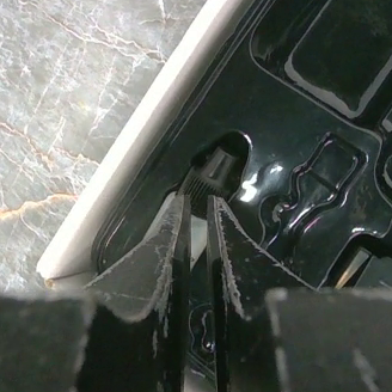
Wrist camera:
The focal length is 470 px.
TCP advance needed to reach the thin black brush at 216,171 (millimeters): 13
